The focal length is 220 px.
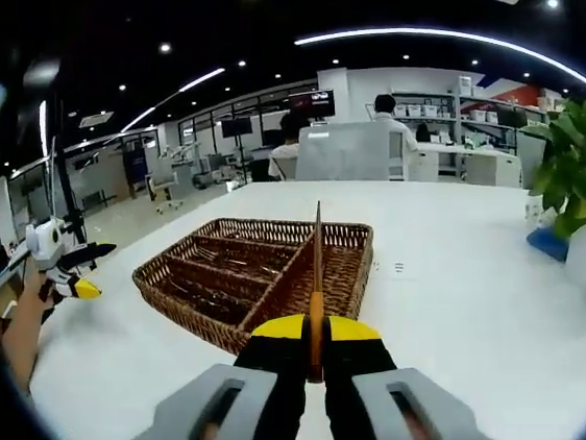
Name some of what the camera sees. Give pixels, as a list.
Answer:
- utensil (317, 276)

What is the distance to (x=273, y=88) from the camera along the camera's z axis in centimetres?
501.7

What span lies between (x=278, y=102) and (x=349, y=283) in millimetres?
5781

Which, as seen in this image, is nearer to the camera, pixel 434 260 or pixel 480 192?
pixel 434 260

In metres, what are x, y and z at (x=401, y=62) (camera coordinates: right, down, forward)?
(2.359, -3.582, 3.574)

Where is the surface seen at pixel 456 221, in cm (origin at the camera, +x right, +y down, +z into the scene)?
(37.7, 0.5, 41.2)

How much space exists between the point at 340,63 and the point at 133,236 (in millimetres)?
5388

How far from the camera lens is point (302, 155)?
41.06 inches

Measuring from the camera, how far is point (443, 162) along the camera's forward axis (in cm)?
372.8

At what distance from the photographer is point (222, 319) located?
258 millimetres

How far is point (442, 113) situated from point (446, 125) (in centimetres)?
30.7

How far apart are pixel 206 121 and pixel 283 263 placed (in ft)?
20.099

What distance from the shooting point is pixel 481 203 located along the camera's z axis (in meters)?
0.480

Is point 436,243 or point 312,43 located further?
point 312,43

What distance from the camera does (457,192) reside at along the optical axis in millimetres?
592

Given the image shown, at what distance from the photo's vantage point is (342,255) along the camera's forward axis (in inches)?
14.14

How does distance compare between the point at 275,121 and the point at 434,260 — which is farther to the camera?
the point at 275,121

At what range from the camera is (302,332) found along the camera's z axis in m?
0.090
